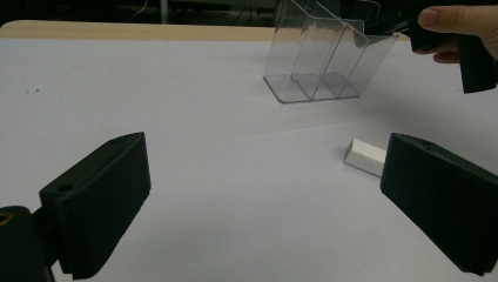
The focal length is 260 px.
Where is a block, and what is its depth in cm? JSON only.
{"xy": [363, 156], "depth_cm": 24.4}
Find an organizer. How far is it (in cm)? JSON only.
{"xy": [320, 58], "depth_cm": 27.2}
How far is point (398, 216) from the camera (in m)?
0.222
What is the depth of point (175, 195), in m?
0.196
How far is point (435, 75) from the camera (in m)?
0.448
